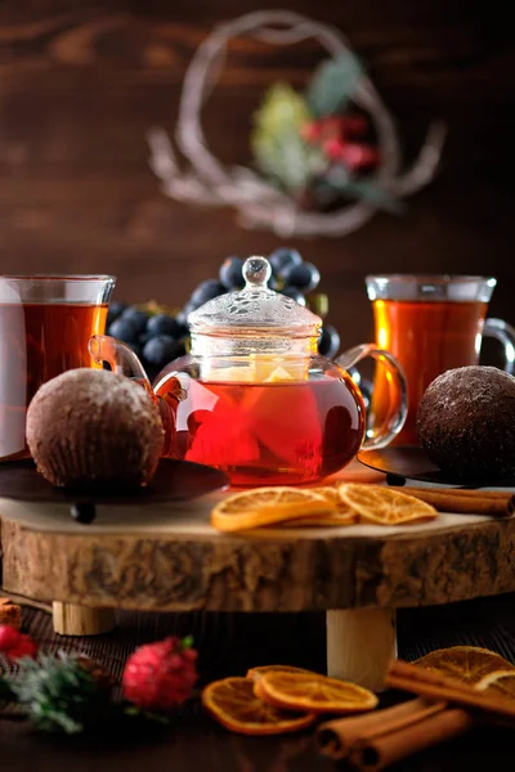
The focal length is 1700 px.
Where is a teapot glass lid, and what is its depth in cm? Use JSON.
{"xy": [255, 309], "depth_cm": 92.4}
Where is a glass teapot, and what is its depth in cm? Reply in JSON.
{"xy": [263, 389], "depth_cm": 90.2}
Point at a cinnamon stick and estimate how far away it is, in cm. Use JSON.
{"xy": [371, 726], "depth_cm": 77.9}
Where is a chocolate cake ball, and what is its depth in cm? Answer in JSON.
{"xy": [94, 430], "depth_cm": 82.5}
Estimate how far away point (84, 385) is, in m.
0.83
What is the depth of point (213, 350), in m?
0.93
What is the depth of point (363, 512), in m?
0.84
